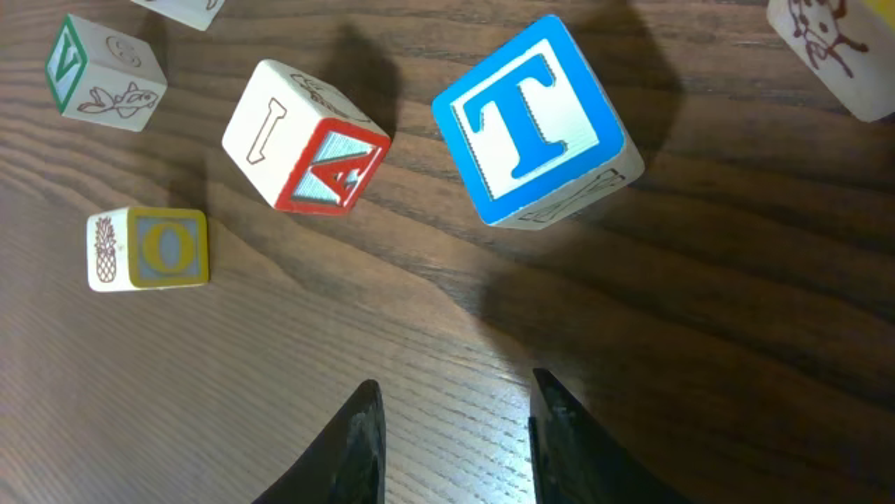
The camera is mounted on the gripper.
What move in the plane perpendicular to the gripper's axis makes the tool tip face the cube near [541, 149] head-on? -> 1.8 centimeters right and 5.3 centimeters up
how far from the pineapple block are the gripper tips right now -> 13.1 centimeters
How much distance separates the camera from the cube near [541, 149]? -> 8.3 centimeters
